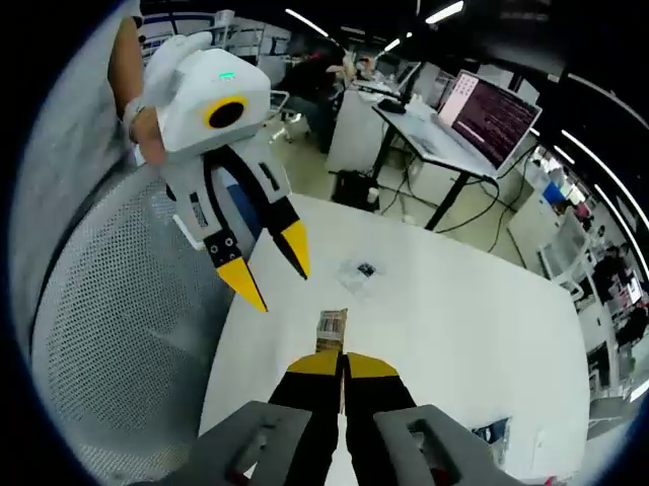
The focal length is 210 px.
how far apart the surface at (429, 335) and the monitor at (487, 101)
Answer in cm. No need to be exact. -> 62
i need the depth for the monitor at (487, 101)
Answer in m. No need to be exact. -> 0.37
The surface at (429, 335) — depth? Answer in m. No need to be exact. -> 0.27
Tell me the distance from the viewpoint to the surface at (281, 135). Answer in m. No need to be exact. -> 2.05
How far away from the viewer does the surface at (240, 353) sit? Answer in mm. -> 196
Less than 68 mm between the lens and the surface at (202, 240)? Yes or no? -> no
